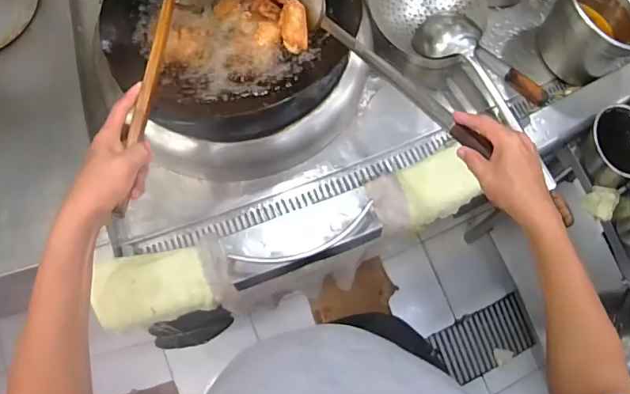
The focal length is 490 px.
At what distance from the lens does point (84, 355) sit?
1.431ft

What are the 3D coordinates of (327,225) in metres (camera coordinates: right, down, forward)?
(0.021, 0.047, 0.791)

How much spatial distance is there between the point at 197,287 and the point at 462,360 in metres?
1.14

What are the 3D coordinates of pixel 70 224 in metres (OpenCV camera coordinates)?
(-0.231, 0.035, 0.426)

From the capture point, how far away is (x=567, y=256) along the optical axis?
1.450 feet

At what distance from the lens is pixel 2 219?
0.79 metres

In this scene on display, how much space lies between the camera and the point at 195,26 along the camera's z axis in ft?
2.49

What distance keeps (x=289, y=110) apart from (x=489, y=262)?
1.14 m

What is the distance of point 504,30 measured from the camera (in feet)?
3.24

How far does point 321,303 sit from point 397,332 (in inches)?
40.12

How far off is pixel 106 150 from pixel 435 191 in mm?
544

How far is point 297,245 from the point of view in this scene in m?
0.78

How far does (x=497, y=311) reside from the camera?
160.0 cm

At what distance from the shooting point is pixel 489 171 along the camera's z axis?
507 mm

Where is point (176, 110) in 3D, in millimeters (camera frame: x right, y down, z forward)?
(-207, -126, 698)

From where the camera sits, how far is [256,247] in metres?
0.78

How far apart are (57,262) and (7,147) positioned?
1.755 feet
